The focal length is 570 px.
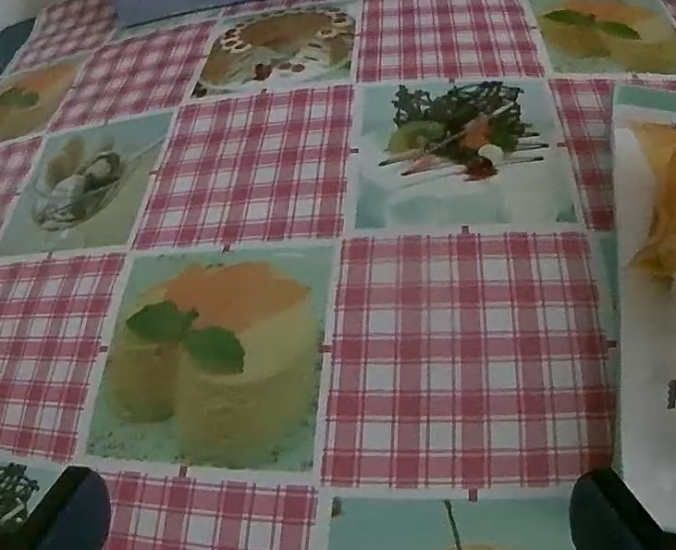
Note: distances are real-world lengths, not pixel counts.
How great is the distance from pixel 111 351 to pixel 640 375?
24.8 cm

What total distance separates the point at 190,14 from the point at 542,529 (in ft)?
1.572

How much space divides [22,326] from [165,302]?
97 mm

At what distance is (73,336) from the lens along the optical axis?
28.3 cm

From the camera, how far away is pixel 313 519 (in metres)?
0.210

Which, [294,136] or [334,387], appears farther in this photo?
[294,136]

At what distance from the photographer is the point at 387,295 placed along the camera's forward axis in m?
0.261

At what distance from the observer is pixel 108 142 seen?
0.374 meters

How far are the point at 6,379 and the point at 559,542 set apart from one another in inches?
11.38

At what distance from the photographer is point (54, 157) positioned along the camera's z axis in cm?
38.1

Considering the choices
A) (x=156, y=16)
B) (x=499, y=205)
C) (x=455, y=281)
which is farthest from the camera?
(x=156, y=16)

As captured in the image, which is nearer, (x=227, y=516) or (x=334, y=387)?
(x=227, y=516)

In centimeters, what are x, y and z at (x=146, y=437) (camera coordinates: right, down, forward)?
(-8.8, 7.4, 24.3)

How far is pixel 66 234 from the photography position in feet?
1.085

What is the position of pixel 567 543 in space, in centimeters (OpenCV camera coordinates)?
(8.7, 10.0, 18.5)

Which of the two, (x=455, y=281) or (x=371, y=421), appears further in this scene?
(x=455, y=281)

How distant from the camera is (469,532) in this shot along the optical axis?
7.71 inches

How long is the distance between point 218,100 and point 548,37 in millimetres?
233

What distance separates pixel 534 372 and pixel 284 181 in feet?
0.562

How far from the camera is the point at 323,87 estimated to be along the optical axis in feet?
1.173

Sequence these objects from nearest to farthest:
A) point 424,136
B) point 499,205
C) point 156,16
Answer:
point 499,205 < point 424,136 < point 156,16

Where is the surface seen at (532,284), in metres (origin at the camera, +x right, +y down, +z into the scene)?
(0.089, 0.004, 0.251)

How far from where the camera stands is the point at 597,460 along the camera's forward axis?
7.94 inches
